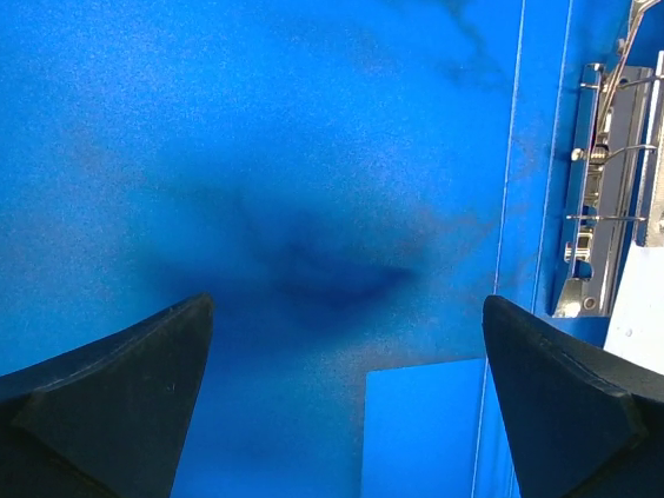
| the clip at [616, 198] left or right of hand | Right. |
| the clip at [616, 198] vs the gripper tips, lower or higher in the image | Higher. |
